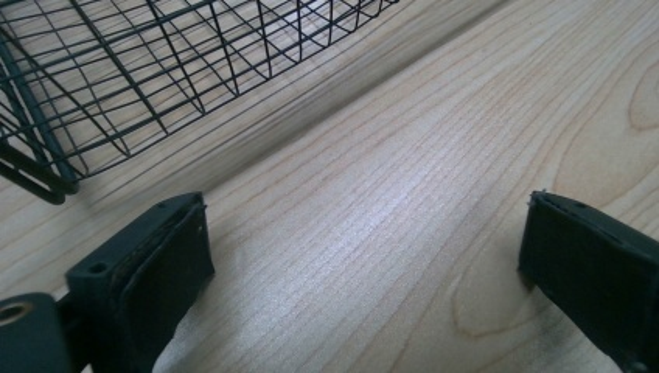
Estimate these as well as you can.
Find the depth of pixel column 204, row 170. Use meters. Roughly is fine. 0.11 meters.
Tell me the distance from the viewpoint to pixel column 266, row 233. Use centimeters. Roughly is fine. 10 centimeters.
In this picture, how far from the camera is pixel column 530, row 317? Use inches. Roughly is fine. 4 inches.
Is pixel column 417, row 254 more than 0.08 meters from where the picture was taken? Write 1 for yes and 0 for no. 1
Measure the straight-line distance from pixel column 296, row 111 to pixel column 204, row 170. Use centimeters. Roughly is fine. 4 centimeters.
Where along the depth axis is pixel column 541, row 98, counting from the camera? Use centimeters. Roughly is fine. 13 centimeters.
